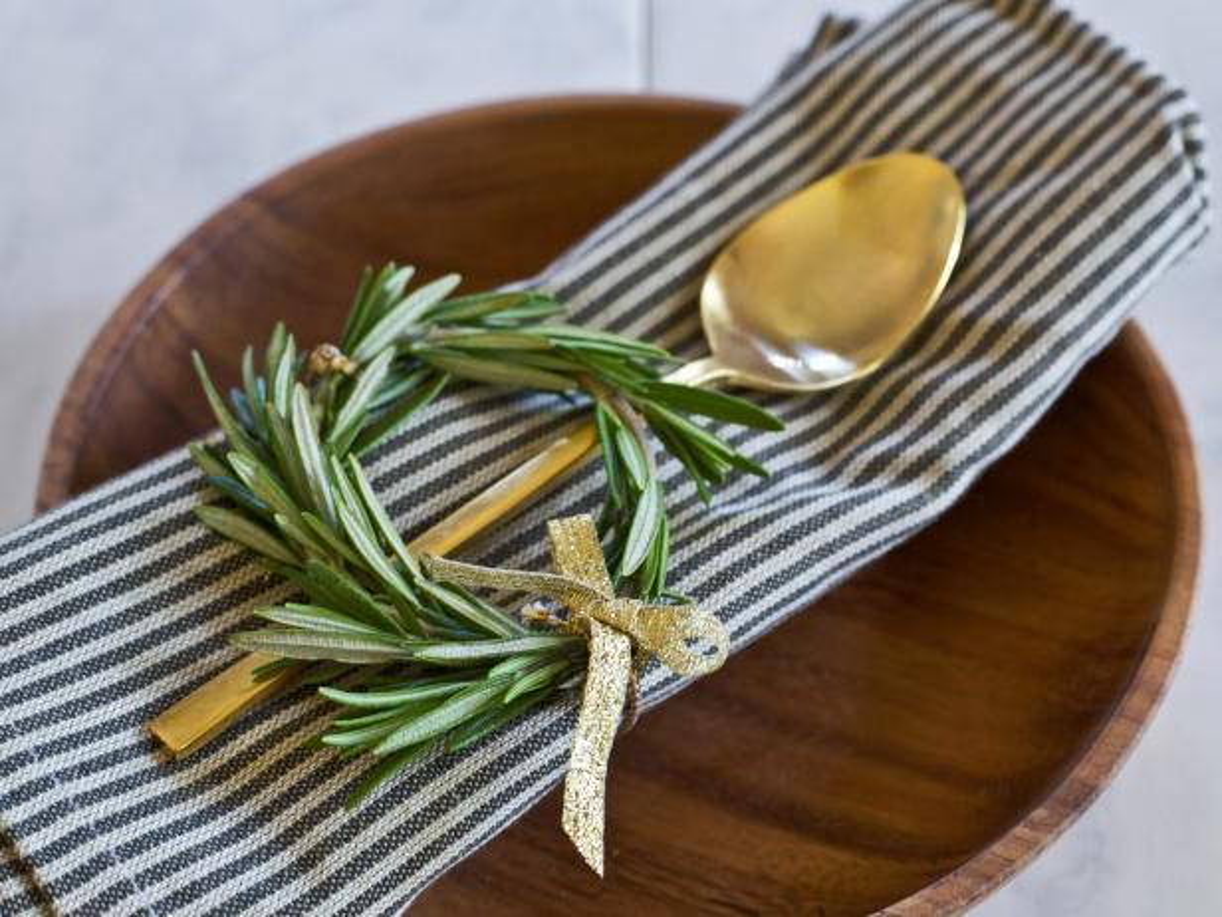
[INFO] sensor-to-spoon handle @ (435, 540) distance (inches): 19.0
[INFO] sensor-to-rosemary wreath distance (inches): 17.9
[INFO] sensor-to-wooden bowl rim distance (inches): 21.6
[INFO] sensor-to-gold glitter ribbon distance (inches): 17.7
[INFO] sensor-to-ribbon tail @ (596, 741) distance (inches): 17.5
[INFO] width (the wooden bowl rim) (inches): 9.2
